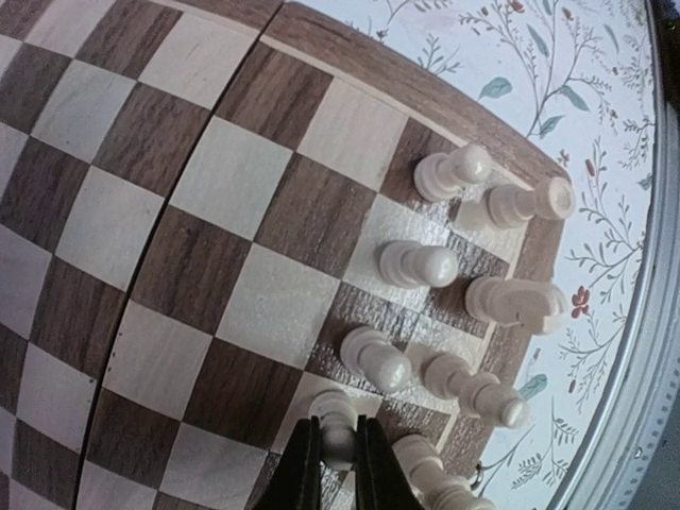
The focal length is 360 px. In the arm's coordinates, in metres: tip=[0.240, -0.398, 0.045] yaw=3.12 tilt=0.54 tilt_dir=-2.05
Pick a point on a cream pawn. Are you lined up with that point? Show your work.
Cream pawn: pixel (337, 423)
Going straight down, the gripper lands at: (337, 433)
Error right in the picture ≈ -0.001 m
Error up in the picture ≈ 0.005 m
Picture right, in the arm's axes = (cos(yaw), sin(yaw)) = (cos(3.12), sin(3.12)) = (-1.000, 0.022)
Picture up, in the arm's axes = (-sin(yaw), cos(yaw)) = (-0.022, -1.000)
Move = error right × picture right + error up × picture up = -0.001 × (-1.000, 0.022) + 0.005 × (-0.022, -1.000) = (0.001, -0.005) m
Goal = tip + move = (0.240, -0.398) + (0.001, -0.005) = (0.241, -0.403) m
Distance to move = √(0.001² + (-0.005)²) = 0.005 m
Lined up (within 0.02 m)? 0.005 < 0.02, so yes
